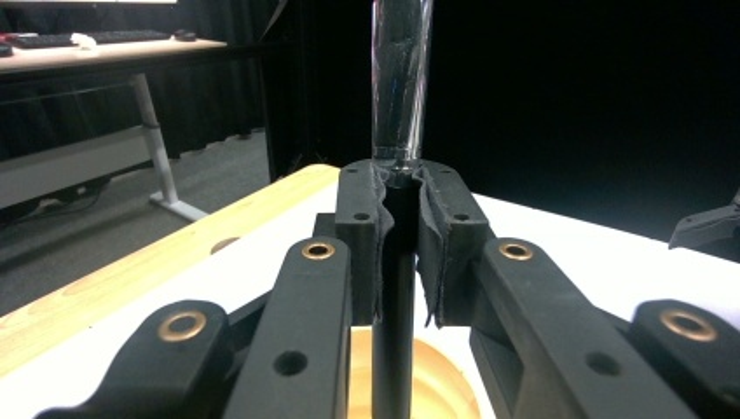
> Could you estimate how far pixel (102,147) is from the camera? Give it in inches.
59.5in
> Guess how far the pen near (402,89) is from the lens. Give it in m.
0.092m
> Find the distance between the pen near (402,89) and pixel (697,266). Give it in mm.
454mm
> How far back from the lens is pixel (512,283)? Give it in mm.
66mm
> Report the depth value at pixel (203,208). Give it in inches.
68.6in
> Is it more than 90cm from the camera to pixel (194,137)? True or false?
True
